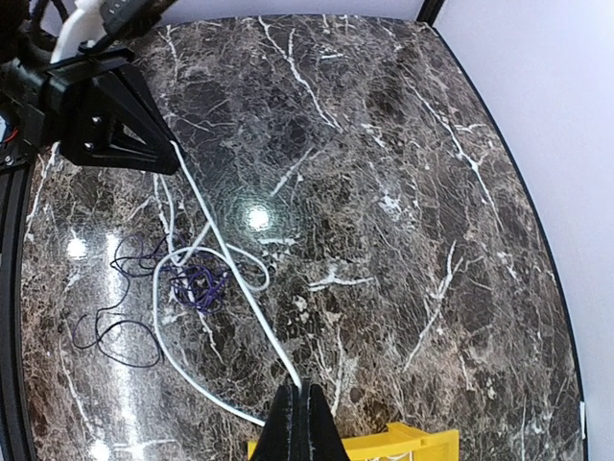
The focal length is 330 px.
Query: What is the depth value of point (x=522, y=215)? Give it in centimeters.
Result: 40.4cm
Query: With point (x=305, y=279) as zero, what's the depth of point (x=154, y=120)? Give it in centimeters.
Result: -14.5cm
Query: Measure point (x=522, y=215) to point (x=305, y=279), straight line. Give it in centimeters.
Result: 33.5cm
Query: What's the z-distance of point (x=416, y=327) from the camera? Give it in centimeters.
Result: 33.2cm
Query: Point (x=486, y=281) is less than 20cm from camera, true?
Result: no
